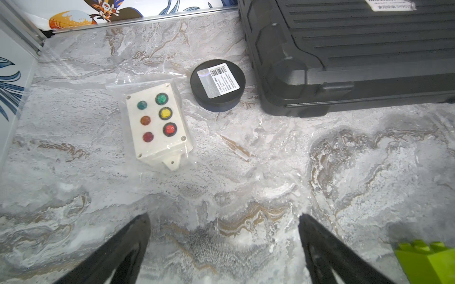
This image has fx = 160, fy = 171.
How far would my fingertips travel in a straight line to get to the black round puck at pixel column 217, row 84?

Roughly 18.4cm

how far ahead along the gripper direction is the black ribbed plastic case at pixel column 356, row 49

Roughly 14.8cm

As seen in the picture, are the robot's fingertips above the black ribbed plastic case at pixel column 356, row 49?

No

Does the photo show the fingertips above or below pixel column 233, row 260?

Above

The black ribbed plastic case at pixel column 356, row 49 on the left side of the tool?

No

